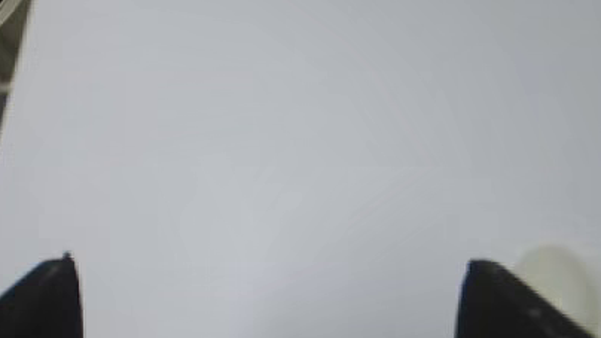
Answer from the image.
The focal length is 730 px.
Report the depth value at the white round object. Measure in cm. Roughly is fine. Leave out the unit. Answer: 43
